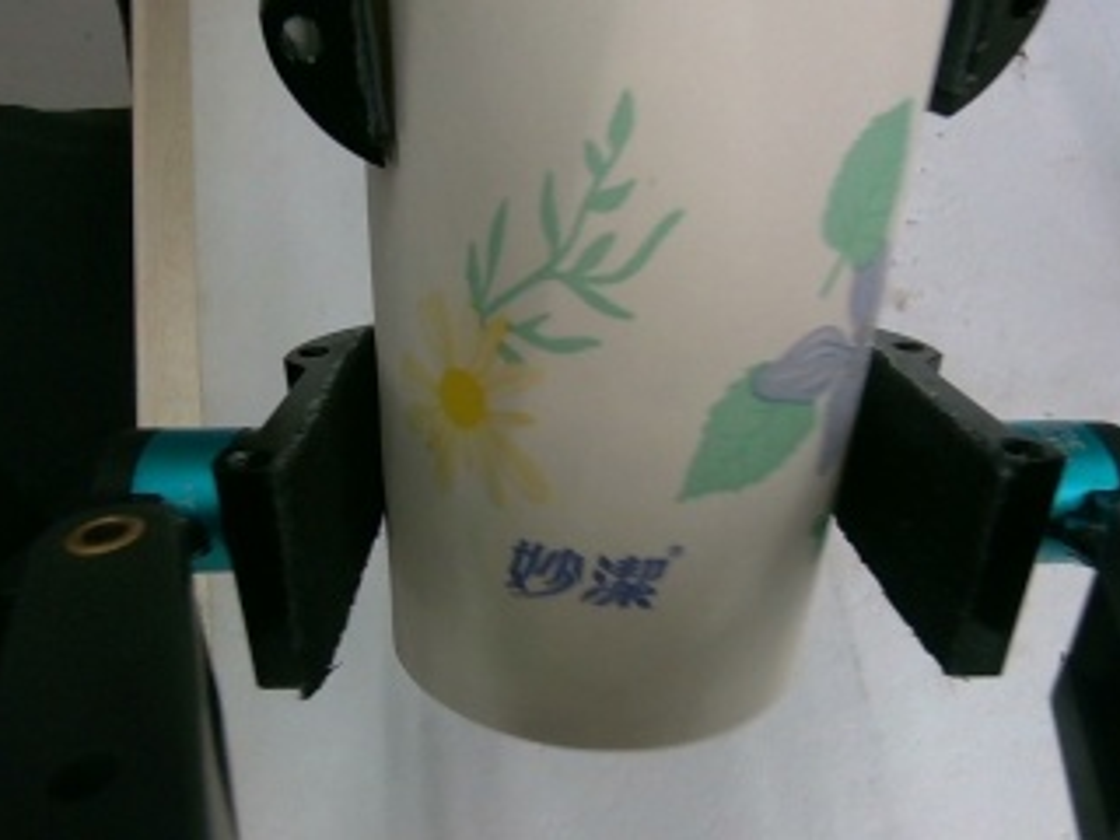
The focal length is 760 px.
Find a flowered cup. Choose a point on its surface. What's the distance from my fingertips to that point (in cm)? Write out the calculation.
Where the fingertips would meet: at (602, 463), depth ≈ 11.2 cm
Flowered cup: at (631, 201), depth ≈ 5.6 cm
Forward = object depth - fingertip depth = 5.6 - 11.2 = -5.6 cm
Right of the fingertips ≈ -0.2 cm
Down from the fingertips ≈ -2.3 cm
Straight-line distance = √(forward² + right² + down²) = √((-5.6)² + (-0.2)² + (-2.3)²) = 6.1 cm
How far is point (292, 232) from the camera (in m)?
0.19
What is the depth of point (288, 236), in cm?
18.7
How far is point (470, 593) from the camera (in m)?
0.07
